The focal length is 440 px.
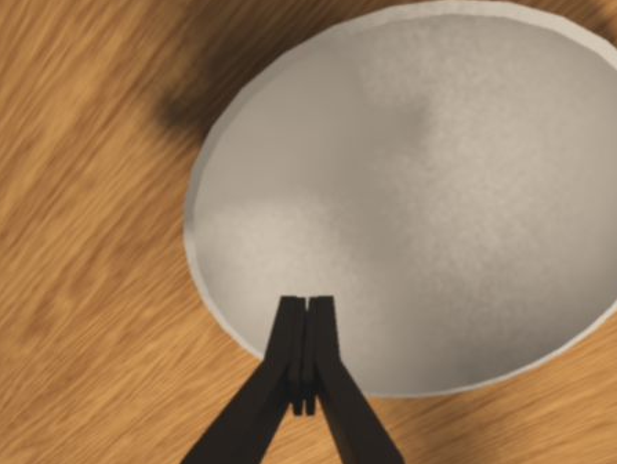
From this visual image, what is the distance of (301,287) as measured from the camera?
0.18 m

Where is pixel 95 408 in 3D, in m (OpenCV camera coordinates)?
(-0.121, 0.102, 0.267)

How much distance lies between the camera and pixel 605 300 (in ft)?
0.49

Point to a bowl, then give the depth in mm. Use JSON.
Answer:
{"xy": [435, 192], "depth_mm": 165}

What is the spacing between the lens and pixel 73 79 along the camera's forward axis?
152 mm

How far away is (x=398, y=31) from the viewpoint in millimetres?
111

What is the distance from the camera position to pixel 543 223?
0.16 m

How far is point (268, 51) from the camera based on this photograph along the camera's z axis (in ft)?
0.47

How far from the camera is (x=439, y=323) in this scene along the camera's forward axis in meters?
0.19

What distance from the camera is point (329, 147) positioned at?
0.16 m
